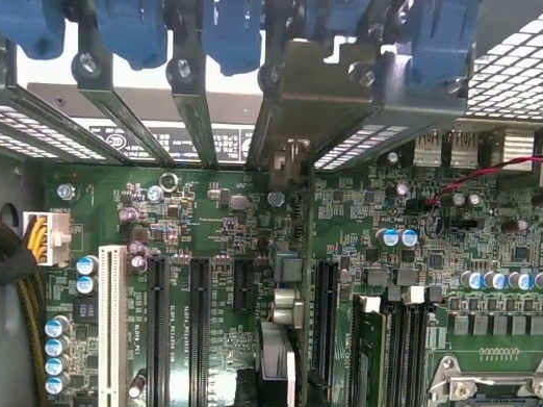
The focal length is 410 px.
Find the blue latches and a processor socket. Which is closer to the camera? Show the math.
Blue latches: at (230, 31), depth ≈ 7.8 cm
Processor socket: at (494, 400), depth ≈ 21.2 cm
Depths: 7.8 < 21.2
Answer: blue latches
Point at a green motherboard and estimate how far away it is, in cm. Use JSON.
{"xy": [230, 223], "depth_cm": 19.9}
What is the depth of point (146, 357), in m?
0.199
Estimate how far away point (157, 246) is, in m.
0.197
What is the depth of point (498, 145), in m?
0.180
